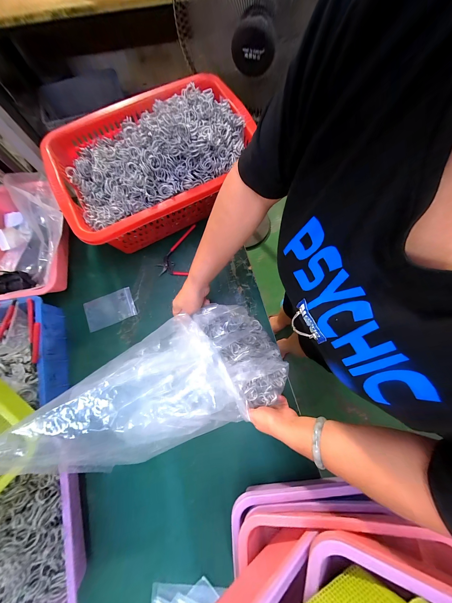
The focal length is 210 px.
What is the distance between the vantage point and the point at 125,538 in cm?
41.8

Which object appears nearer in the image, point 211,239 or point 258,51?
point 211,239

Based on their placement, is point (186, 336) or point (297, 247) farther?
point (186, 336)

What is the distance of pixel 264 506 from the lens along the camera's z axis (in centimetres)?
35.1

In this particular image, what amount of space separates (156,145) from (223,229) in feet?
0.800

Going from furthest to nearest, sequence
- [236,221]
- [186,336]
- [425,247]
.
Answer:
[186,336] > [236,221] > [425,247]

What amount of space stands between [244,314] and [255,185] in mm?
280

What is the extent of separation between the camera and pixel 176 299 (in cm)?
44.0

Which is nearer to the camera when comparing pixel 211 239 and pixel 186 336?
pixel 211 239

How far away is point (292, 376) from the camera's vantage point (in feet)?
3.681

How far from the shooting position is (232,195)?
12.48 inches

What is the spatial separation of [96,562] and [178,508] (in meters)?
0.175

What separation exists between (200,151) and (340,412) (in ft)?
4.237

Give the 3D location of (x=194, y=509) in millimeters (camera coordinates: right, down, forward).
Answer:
(-66, 437, 433)

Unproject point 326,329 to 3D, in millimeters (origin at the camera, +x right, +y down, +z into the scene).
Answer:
(106, 30, 218)

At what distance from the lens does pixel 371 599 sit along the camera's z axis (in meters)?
0.224

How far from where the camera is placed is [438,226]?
0.134 m

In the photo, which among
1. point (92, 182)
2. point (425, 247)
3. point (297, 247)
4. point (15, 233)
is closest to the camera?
point (425, 247)

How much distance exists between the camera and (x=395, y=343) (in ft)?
0.527

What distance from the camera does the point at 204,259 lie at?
369 mm

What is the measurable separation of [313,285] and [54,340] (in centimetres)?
55.8

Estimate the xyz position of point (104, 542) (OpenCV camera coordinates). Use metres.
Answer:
(-0.244, 0.485, 0.415)

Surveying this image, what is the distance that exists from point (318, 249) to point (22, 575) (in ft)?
2.186
